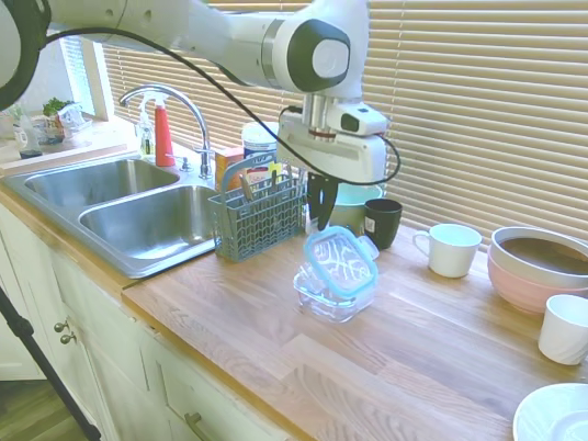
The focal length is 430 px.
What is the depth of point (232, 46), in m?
0.565
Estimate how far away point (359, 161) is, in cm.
63.0
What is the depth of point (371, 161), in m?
0.612
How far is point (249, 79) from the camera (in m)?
0.591
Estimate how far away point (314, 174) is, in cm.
70.4
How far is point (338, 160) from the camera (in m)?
0.654
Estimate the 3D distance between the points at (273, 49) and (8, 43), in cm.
33.3
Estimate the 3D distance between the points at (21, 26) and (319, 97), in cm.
41.7
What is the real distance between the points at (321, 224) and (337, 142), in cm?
14.4
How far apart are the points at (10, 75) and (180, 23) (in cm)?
17.5
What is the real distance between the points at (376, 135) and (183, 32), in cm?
31.2
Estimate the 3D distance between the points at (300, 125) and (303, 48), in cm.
17.9
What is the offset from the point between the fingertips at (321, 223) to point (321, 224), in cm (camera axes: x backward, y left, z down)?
1.5, 0.1, 0.3
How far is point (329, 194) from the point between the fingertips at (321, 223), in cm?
6.4
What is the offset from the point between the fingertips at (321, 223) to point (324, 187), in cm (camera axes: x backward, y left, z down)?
4.5, -0.1, -5.5
